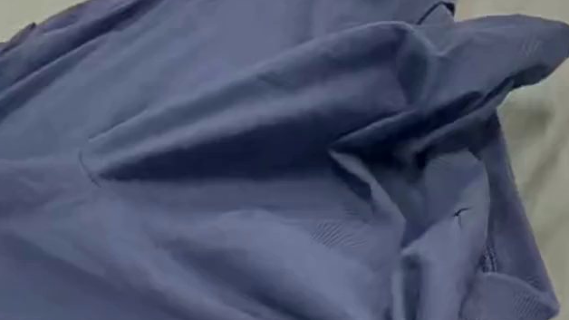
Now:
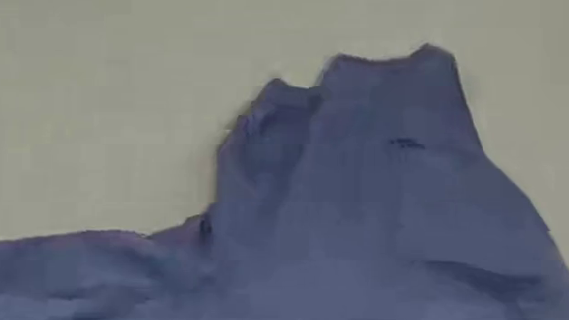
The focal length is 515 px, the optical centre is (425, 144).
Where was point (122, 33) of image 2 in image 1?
out of view
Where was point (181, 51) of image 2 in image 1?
out of view
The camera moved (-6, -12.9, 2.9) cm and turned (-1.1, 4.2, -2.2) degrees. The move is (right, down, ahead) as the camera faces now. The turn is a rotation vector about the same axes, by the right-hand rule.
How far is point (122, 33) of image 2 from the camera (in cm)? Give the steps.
Same point in image 1: out of view, so can't triangulate
Depth ~ 44.8 cm
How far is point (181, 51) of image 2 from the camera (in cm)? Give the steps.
Same point in image 1: out of view, so can't triangulate
Depth ~ 41.5 cm
